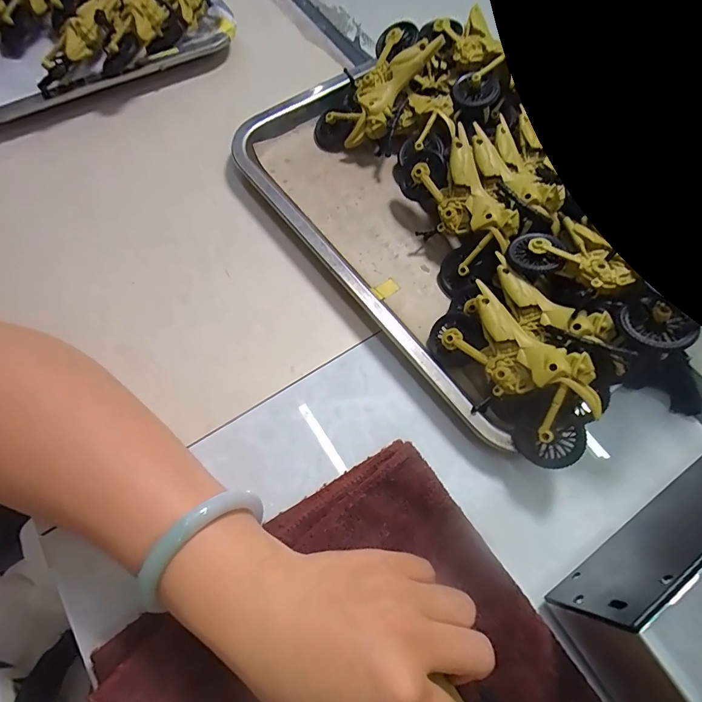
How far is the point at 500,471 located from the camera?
270 millimetres

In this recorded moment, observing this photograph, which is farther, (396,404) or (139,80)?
(139,80)

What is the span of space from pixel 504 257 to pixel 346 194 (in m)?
0.147

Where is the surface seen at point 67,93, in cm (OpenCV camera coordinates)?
(-23.7, -21.6, 34.0)

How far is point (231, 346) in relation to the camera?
321 millimetres

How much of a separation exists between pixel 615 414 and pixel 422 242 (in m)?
0.191

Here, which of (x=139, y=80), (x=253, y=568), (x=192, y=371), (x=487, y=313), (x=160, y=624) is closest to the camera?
(x=253, y=568)

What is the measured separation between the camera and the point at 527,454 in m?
0.249

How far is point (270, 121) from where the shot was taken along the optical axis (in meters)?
0.358

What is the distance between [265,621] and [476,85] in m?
0.398

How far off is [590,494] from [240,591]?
22.1 centimetres

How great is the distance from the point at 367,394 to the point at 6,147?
0.368 meters

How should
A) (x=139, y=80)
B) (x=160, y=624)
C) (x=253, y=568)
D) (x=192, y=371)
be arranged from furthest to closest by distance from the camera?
(x=139, y=80)
(x=192, y=371)
(x=160, y=624)
(x=253, y=568)

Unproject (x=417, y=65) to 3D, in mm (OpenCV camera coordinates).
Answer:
(56, -238, 338)

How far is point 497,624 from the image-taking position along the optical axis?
8.68 inches

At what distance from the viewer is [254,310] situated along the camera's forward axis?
1.061 feet

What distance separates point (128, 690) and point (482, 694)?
17.7 centimetres

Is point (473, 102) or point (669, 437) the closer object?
point (669, 437)

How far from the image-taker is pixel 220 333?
0.314m

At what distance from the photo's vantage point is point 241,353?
1.064 ft

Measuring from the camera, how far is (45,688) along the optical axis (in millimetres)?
268

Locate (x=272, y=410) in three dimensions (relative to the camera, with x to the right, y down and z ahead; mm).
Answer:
(-52, 40, 271)
